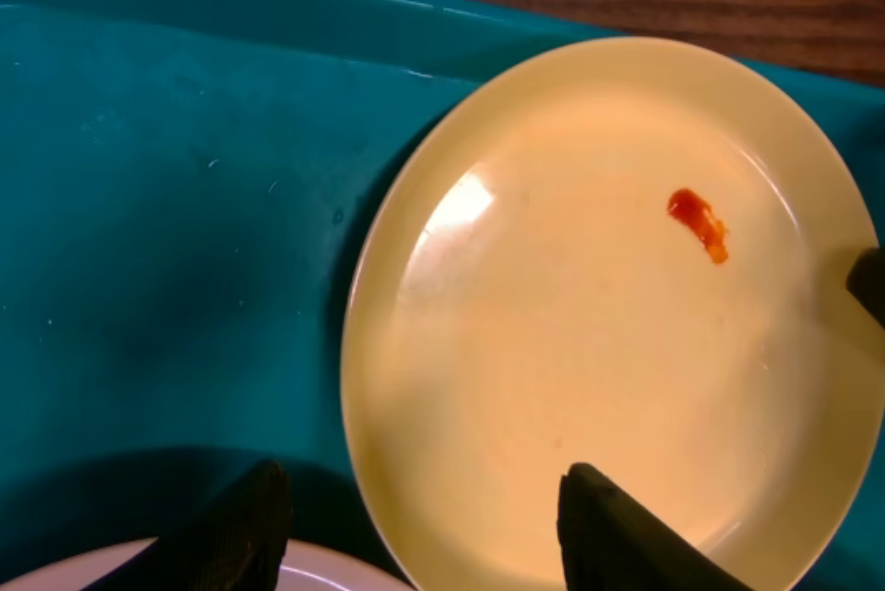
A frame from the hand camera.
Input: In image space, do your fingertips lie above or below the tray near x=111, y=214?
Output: Below
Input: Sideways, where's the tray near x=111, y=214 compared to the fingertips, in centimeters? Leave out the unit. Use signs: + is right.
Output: -8.1
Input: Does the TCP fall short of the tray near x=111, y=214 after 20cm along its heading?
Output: No
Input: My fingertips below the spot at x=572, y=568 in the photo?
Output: No
